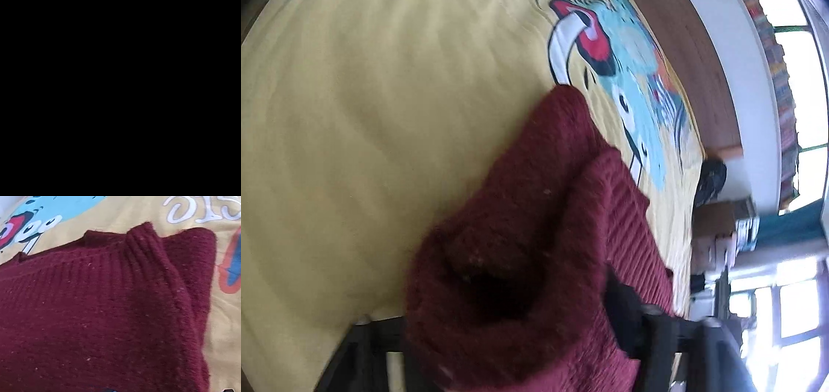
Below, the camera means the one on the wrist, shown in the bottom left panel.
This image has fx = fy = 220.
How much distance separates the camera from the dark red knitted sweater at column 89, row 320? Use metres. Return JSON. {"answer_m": 0.210}
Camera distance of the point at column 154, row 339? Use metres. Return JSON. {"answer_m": 0.160}
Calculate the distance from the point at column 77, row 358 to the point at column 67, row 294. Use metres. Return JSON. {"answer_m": 0.084}
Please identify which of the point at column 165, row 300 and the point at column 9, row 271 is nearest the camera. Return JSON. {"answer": "point at column 165, row 300"}
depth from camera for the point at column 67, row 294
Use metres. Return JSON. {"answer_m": 0.248}
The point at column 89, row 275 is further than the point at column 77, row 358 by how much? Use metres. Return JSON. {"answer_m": 0.072}
